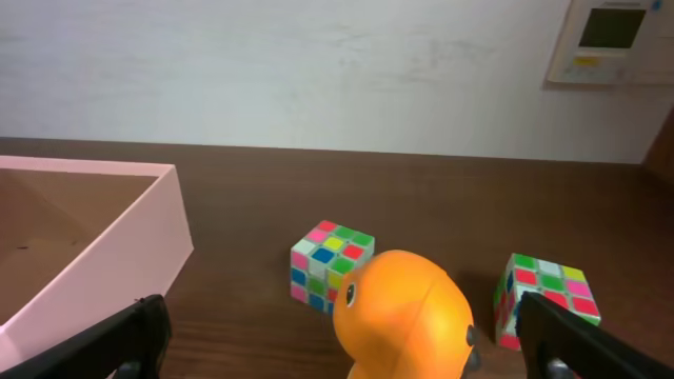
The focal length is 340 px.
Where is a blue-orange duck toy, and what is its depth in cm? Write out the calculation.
Position in the image: (403, 315)
Opposite edges: (334, 314), (471, 314)
Apparent size = 471 - 334 = 137 px
Real size: about 6.2 cm
Distance = focal length * real size / apparent size = 340 * 6.2 / 137 = 15.4 cm
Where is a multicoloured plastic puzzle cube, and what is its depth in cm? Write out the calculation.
Position in the image: (333, 251)
Opposite edges: (298, 299), (348, 229)
Apparent size = sqrt((348 - 298)^2 + (299 - 229)^2) = 86 px
Real size: about 7.9 cm
Distance = focal length * real size / apparent size = 340 * 7.9 / 86 = 31.2 cm
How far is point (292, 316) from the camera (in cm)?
30.1
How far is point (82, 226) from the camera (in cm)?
35.8
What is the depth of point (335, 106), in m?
0.60
